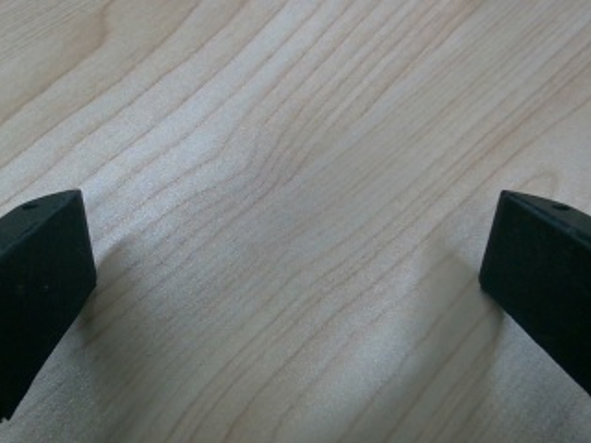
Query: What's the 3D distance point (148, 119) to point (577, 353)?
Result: Approximately 0.109 m.
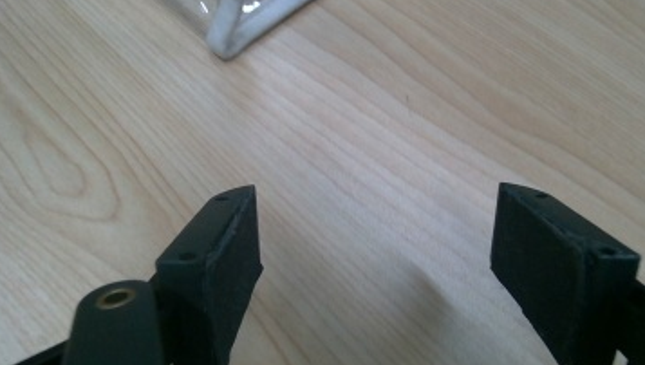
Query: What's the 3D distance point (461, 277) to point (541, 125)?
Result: Approximately 0.074 m.
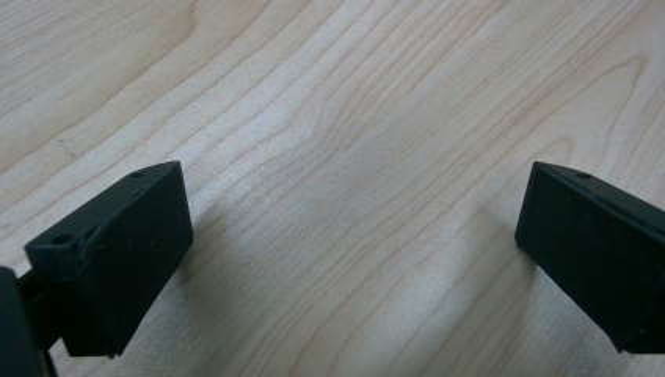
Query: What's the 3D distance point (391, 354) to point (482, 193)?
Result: Approximately 0.053 m.
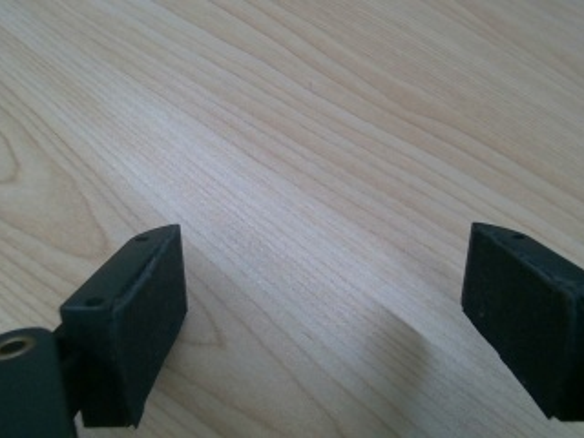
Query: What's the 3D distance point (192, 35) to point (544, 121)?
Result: Approximately 0.162 m.
